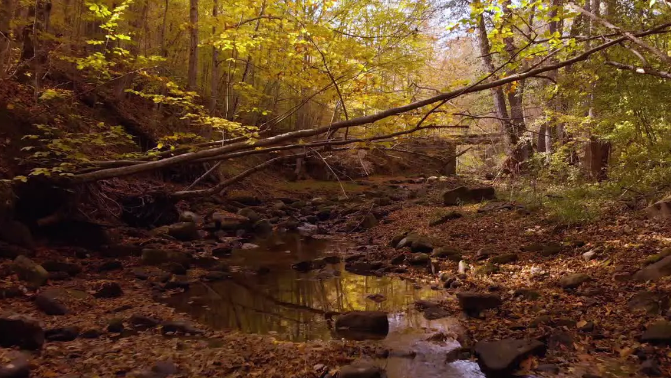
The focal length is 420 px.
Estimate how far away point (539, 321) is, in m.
5.586
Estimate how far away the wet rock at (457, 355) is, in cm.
506.2
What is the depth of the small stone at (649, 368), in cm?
425.0
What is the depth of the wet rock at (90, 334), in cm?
534.0
